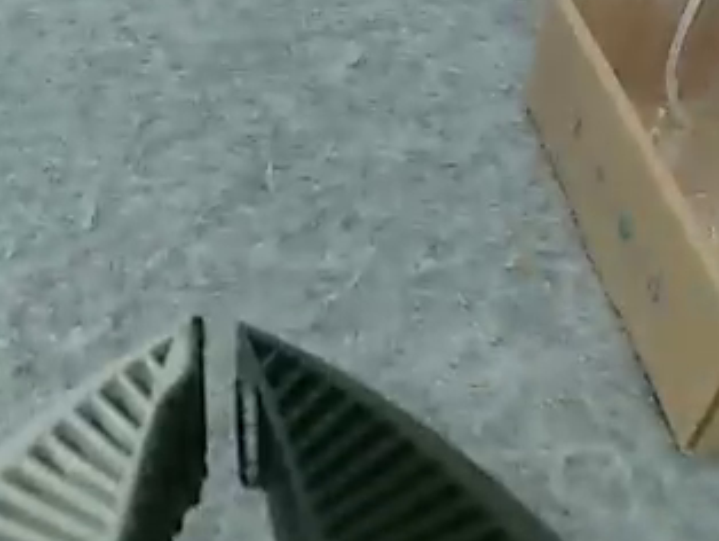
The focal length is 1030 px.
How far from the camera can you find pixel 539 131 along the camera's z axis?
1.307 feet

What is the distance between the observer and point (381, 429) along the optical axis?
0.361ft

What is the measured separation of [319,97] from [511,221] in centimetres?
9.6

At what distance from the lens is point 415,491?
0.101 metres

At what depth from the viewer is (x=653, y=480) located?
0.981ft

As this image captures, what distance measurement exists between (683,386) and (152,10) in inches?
10.75

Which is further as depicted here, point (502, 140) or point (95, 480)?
point (502, 140)

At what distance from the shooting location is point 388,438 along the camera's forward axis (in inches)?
4.28

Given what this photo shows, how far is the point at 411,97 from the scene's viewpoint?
0.414m

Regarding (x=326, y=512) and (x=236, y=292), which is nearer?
(x=326, y=512)

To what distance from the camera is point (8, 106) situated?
1.275 feet

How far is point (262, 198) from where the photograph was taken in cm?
36.5

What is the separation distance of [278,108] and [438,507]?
0.317 metres

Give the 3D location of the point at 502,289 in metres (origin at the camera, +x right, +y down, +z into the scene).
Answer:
(0.047, 0.006, 0.345)

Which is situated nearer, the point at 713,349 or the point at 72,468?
the point at 72,468

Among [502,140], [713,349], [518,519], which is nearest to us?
[518,519]

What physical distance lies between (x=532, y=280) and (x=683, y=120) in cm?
9.4

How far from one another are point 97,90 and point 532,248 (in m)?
0.179

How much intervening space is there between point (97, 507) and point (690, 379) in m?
0.230

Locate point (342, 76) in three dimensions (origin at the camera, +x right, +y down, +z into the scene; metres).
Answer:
(-0.007, -0.080, 0.420)

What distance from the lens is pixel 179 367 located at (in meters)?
0.120

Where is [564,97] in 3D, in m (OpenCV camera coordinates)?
(0.074, -0.062, 0.370)

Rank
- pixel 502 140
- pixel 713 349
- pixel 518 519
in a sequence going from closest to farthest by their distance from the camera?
1. pixel 518 519
2. pixel 713 349
3. pixel 502 140
